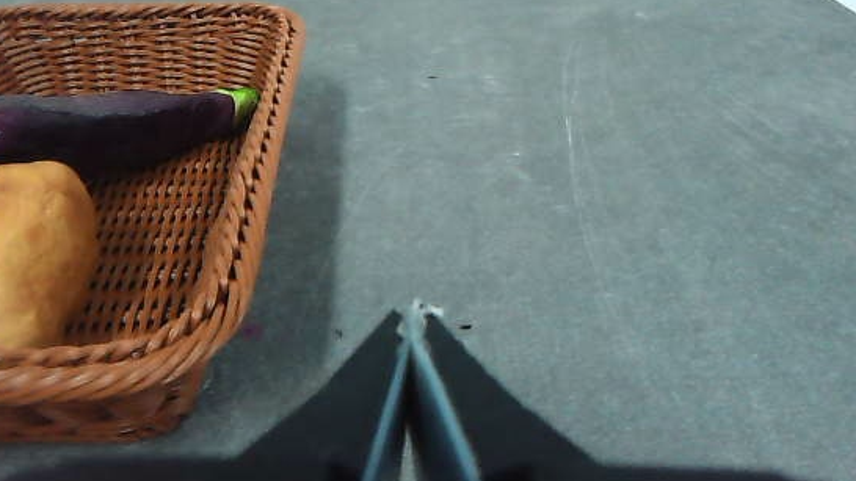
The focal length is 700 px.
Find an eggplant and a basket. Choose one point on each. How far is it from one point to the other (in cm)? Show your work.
Eggplant: pixel (129, 129), depth ≈ 32.8 cm
Basket: pixel (184, 221), depth ≈ 33.1 cm
Offset across the image ≈ 4.9 cm
Depth offset = 33.1 - 32.8 = 0.3 cm
Straight-line distance = sqrt(offset across the image^2 + depth offset^2) = sqrt(4.9^2 + 0.3^2) = 4.9 cm
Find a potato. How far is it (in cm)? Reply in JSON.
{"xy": [3, 249], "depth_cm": 23.1}
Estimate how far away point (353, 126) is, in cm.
43.7
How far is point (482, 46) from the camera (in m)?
0.542
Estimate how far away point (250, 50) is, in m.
0.417
